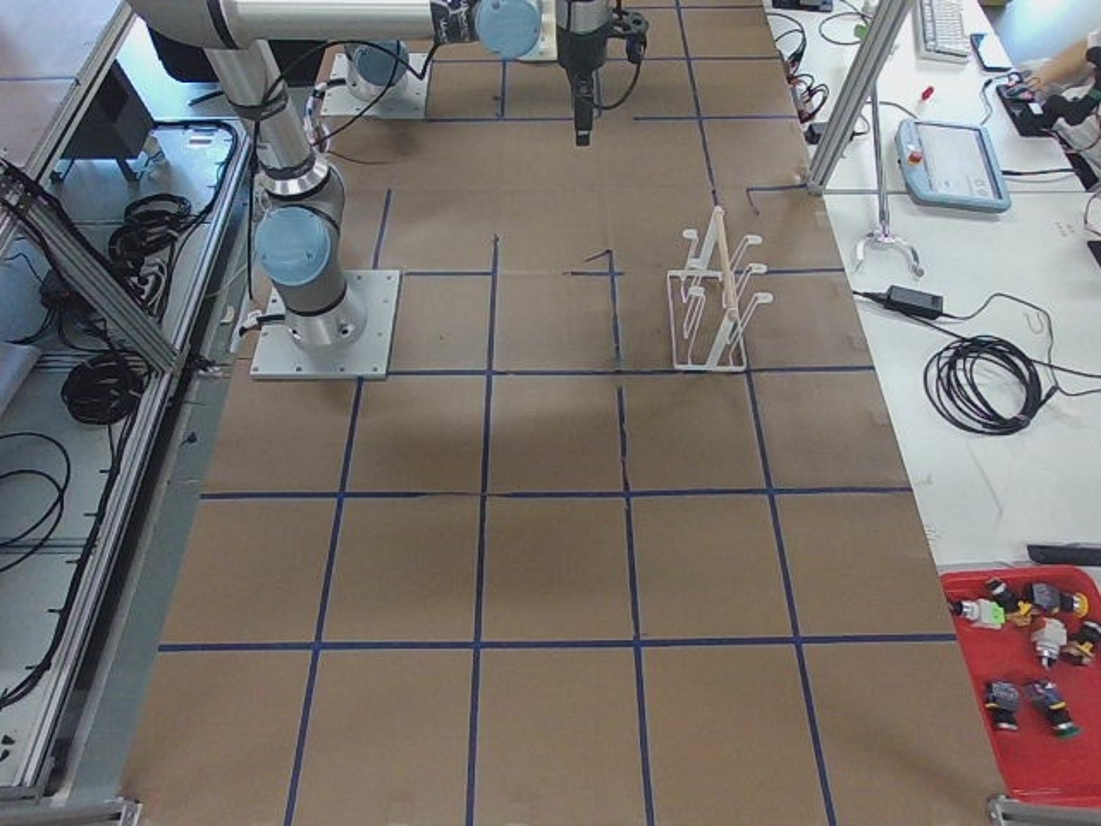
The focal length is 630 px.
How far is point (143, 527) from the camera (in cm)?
187.5
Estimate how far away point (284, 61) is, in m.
0.925
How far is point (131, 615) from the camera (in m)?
1.761
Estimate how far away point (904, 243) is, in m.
1.424
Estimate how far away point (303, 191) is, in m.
1.066
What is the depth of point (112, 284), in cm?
169.9
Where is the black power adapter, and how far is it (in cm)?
(900, 296), 133.2 cm
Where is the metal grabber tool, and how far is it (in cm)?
(885, 234), 143.3 cm
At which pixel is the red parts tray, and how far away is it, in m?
(1019, 625), 1.008 m
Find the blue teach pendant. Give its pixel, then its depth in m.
(945, 162), 1.523 m
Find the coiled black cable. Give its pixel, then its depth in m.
(983, 382), 1.242 m
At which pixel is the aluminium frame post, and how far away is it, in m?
(879, 36), 1.105 m
